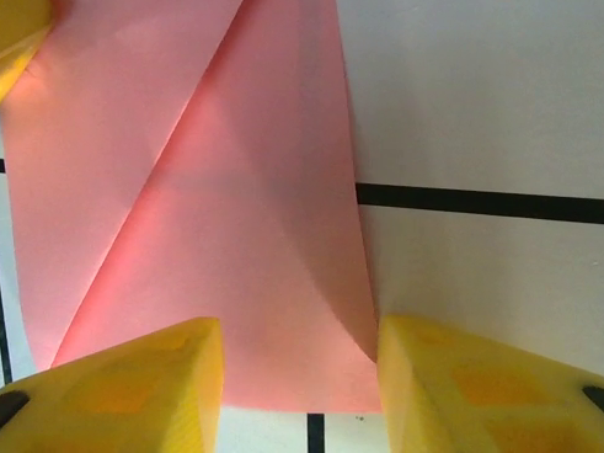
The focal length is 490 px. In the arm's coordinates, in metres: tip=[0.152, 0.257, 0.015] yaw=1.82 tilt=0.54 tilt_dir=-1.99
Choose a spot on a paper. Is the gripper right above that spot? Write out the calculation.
Paper: at (175, 121)
Where the gripper would land: (312, 327)
Offset right in the picture: about -0.031 m
Offset up in the picture: about 0.042 m
Picture right, in the arm's axes = (cos(yaw), sin(yaw)) = (cos(1.82), sin(1.82)) = (-0.247, 0.969)
Picture up, in the arm's axes = (-sin(yaw), cos(yaw)) = (-0.969, -0.247)
Move = offset right * picture right + offset up * picture up = -0.031 * (-0.247, 0.969) + 0.042 * (-0.969, -0.247) = (-0.033, -0.040) m
Goal = tip + move = (0.152, 0.257) + (-0.033, -0.040) = (0.119, 0.217) m
Distance to move = sqrt((-0.033)^2 + (-0.040)^2) = 0.052 m
Lined up (within 0.02 m)? 0.052 >= 0.02, so no
